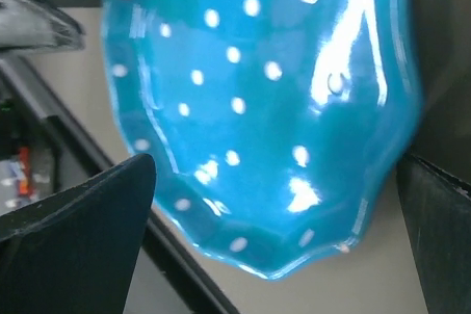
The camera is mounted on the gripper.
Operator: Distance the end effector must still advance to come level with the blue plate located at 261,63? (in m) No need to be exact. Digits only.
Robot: 0.05
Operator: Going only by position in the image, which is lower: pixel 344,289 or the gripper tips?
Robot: pixel 344,289
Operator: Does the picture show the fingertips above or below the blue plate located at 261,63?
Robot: below
